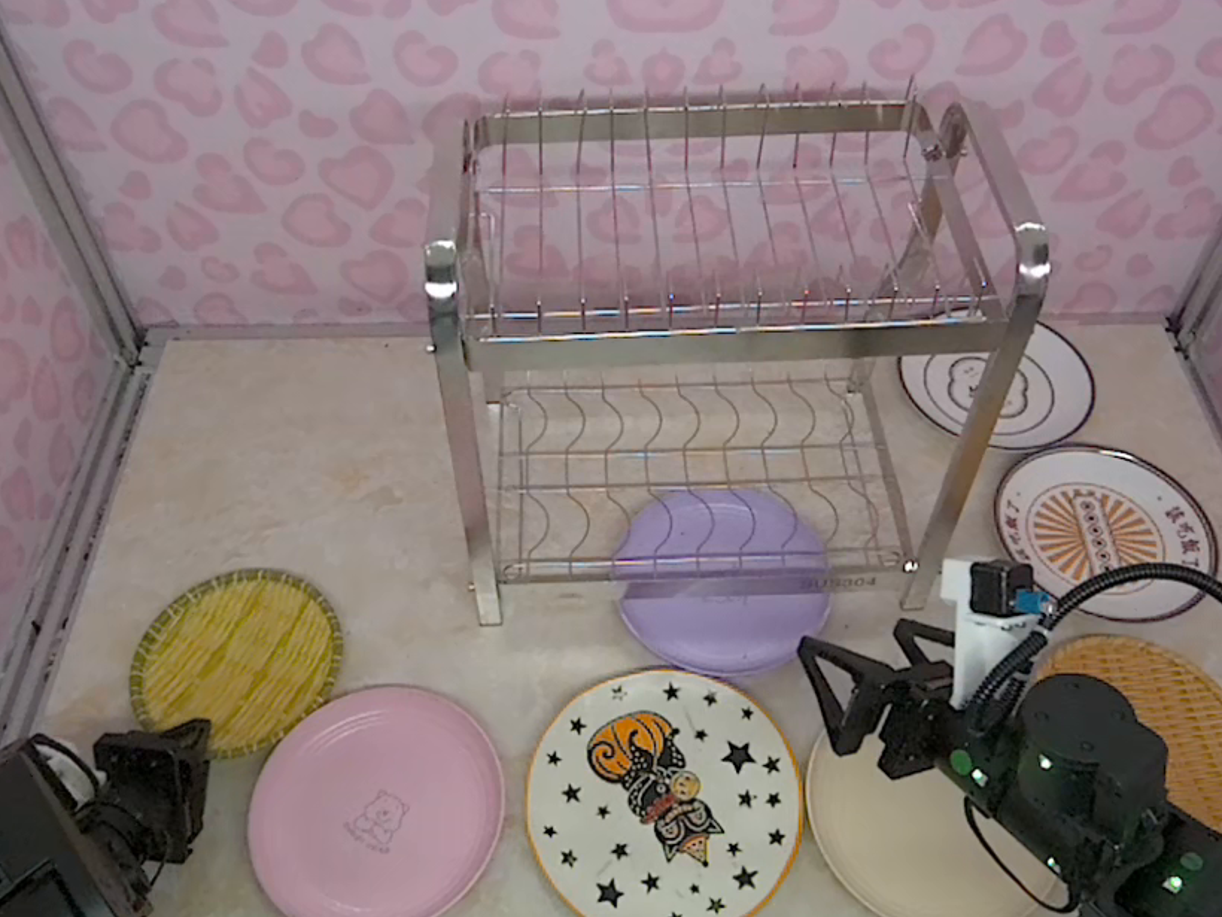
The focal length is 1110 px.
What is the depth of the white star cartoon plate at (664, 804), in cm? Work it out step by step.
Real size ≈ 21.2 cm
Opposite edges: (566, 706), (762, 902)
Size in the image = √((762 - 566)² + (902 - 706)²) = 277 px
Depth = focal length × real size / size in the image = 1110 × 21.2 / 277 = 85.0 cm
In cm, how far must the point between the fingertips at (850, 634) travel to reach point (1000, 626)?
13.2
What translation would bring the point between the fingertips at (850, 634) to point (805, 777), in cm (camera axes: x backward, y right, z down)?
-9.4, -1.4, 13.0
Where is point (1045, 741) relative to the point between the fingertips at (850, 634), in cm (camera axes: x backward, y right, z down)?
19.8, 5.8, 1.9
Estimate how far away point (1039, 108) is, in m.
1.068
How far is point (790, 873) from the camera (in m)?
0.845
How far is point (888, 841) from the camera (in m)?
0.858
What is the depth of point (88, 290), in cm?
118.2
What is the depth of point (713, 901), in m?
0.831
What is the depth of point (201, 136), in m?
1.074
